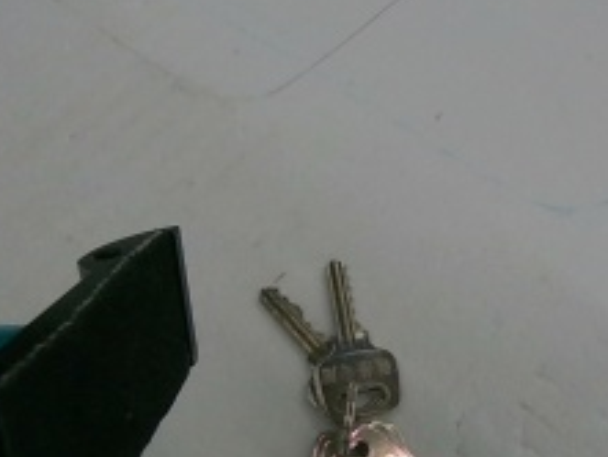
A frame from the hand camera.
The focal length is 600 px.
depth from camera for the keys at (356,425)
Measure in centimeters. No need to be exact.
about 16 cm

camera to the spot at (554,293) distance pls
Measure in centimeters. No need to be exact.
about 18 cm

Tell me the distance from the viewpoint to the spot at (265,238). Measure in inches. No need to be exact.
about 8 in

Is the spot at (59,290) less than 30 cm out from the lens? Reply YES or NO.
YES

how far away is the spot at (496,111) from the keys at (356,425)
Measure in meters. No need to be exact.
about 0.13 m

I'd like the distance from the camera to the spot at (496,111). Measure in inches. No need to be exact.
about 9 in

